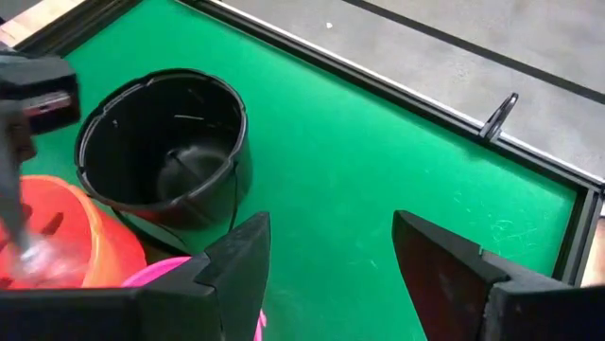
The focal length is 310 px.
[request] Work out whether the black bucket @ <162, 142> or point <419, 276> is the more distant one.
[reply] Out of the black bucket @ <162, 142> and point <419, 276>, the one further from the camera is the black bucket @ <162, 142>.
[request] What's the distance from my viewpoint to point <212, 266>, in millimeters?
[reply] Point <212, 266> sits 66 mm from the camera.
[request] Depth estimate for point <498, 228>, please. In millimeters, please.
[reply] The distance from the camera to point <498, 228> is 405 mm.
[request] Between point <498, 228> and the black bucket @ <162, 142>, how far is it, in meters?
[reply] As the crow flies, the black bucket @ <162, 142> to point <498, 228> is 0.472 m.
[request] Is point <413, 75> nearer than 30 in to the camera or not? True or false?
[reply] False
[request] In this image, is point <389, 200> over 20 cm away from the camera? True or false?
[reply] True
